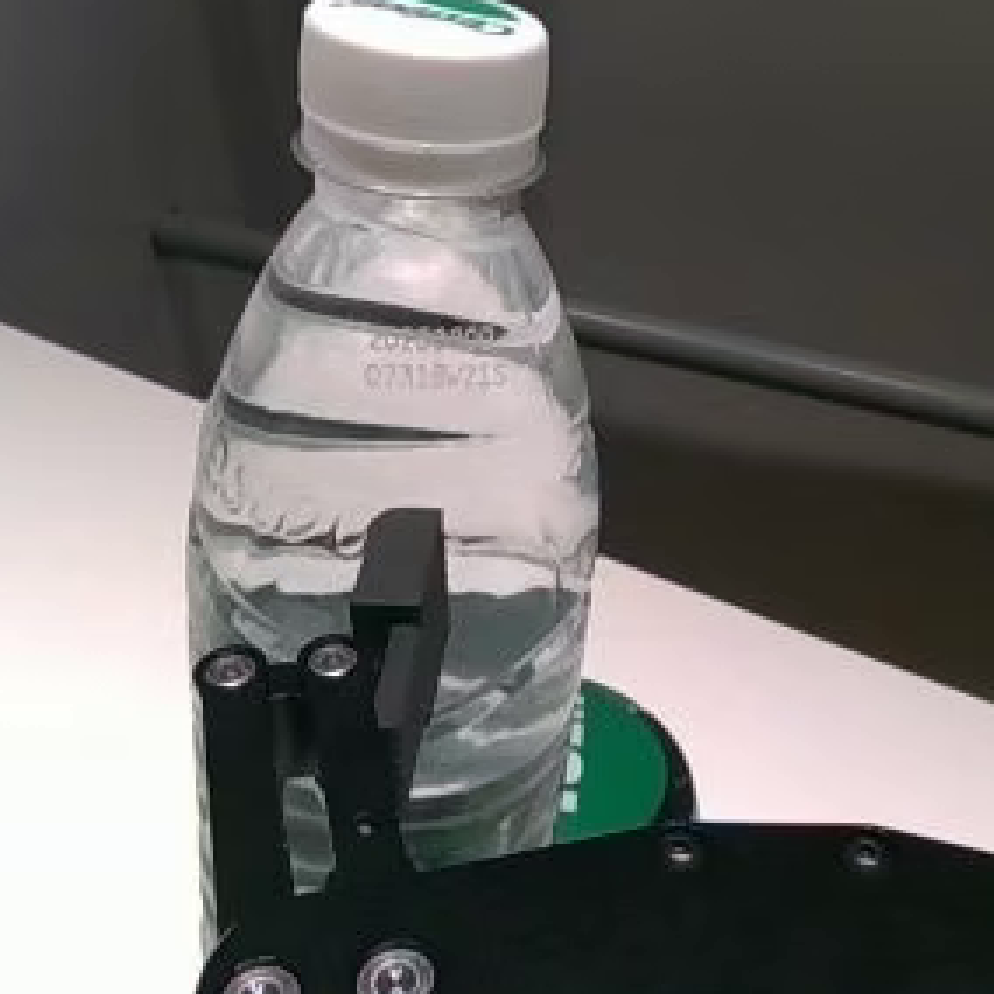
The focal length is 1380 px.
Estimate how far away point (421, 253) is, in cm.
17.2
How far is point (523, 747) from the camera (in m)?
0.202
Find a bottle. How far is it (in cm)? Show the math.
Position in the image: (400, 477)
Edge pixels: (207, 403), (594, 444)
Apparent span = √((594 − 207)² + (444 − 403)²) = 389 px
Physical span ≈ 5.3 cm
Distance = focal length × physical span / apparent span = 1380 × 5.3 / 389 = 18.8 cm
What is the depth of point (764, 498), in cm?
93.6
